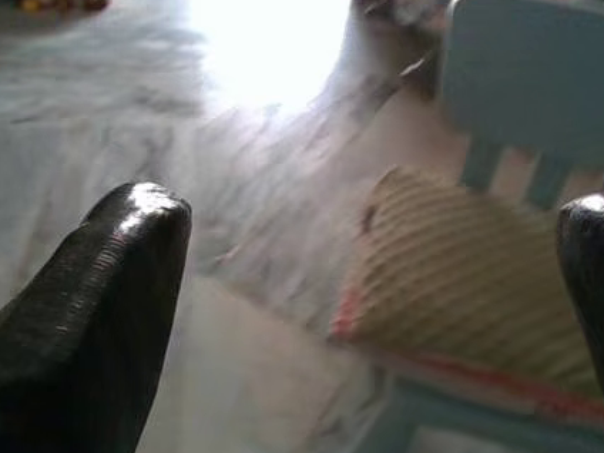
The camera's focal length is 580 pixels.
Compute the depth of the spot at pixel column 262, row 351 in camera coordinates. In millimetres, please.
About 1022 mm.
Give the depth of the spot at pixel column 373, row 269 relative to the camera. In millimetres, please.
The camera is 632 mm from the spot at pixel column 373, row 269.
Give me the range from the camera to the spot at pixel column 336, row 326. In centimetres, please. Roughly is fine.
It's roughly 63 cm from the lens.
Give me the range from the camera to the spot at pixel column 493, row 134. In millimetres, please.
Roughly 727 mm from the viewpoint.
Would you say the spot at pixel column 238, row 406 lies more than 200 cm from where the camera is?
No
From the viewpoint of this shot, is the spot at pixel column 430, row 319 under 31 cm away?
No
